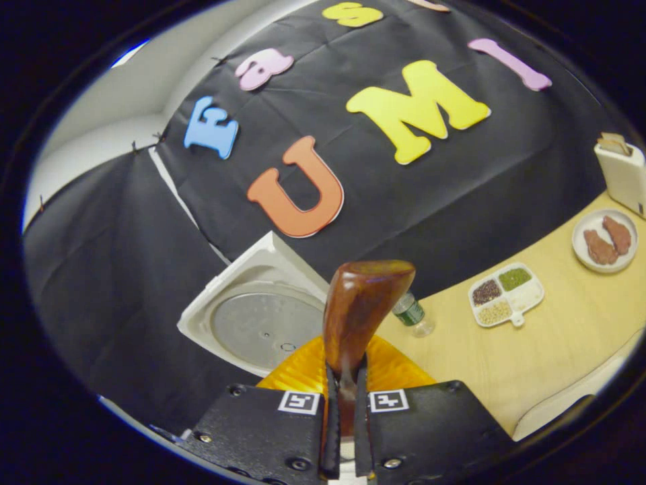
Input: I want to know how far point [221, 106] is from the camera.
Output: ~612 mm.
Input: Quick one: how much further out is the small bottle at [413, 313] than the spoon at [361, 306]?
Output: ~314 mm.
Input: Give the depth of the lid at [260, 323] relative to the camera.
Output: ~242 mm.
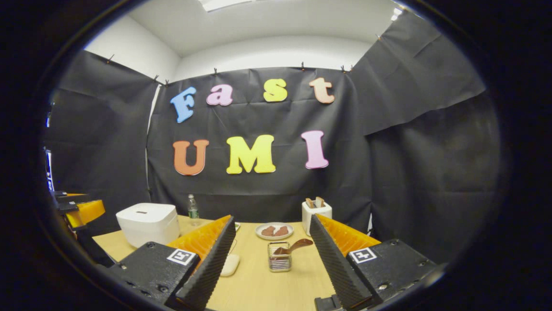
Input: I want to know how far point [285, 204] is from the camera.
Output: ~1032 mm.
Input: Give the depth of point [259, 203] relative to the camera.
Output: ~1034 mm.
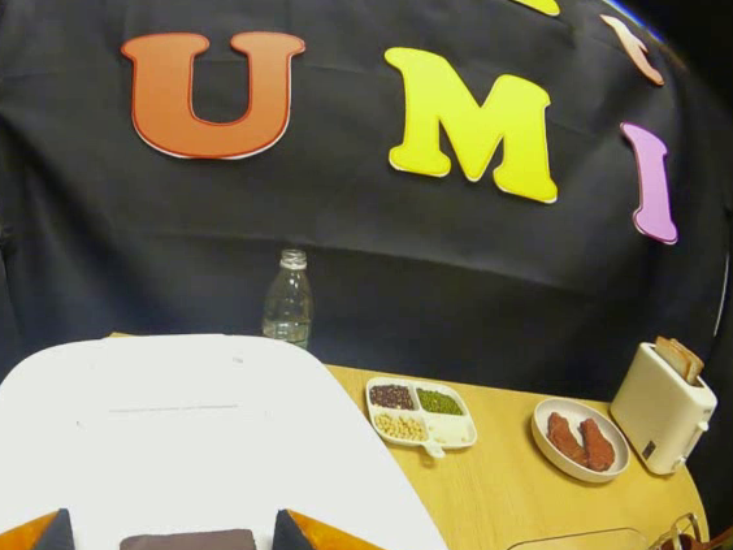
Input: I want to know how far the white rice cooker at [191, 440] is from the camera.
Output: ~187 mm.
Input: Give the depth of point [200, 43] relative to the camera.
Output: ~570 mm.
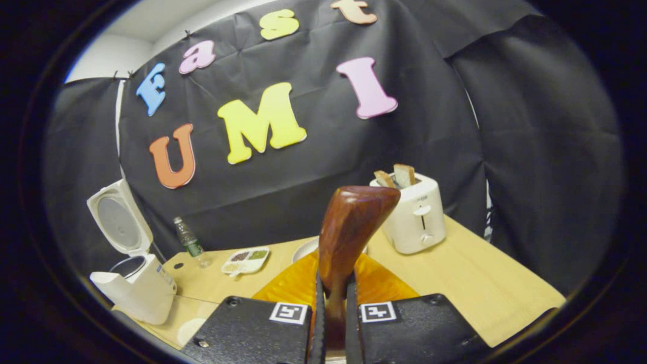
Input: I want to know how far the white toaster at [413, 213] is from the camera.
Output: ~353 mm.
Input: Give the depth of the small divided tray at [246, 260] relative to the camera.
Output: ~546 mm.
